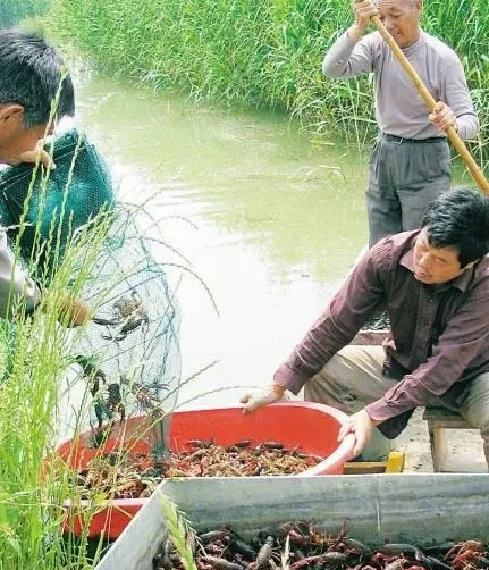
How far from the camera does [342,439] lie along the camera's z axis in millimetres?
3486

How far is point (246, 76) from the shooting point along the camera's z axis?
12.7m

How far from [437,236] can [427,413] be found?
82 centimetres

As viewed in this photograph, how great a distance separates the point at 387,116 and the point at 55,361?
3.55m

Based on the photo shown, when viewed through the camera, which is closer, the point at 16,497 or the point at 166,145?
the point at 16,497

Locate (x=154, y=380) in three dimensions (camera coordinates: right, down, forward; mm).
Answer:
(-302, 323, 3489)

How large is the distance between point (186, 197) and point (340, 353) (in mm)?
6162

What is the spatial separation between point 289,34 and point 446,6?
2.17 m

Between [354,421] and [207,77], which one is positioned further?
[207,77]

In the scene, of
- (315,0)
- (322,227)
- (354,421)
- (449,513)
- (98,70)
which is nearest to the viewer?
(449,513)

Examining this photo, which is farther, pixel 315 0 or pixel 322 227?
pixel 315 0

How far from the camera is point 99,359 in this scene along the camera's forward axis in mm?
2708

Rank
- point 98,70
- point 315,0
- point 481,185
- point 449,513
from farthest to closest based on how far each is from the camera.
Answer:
1. point 98,70
2. point 315,0
3. point 481,185
4. point 449,513

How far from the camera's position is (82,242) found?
2.43m

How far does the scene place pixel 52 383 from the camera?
2.37m

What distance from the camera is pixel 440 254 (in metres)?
3.63

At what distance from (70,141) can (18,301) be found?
3.17 ft

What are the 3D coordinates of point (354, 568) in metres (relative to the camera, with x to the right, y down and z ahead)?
(0.29, 0.76, 2.77)

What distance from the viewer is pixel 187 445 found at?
12.5ft

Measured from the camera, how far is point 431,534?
281cm

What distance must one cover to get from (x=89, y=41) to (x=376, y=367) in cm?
1393

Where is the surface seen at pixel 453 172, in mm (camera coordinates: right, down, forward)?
(1879, -1016, 9344)

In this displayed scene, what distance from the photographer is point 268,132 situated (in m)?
12.2
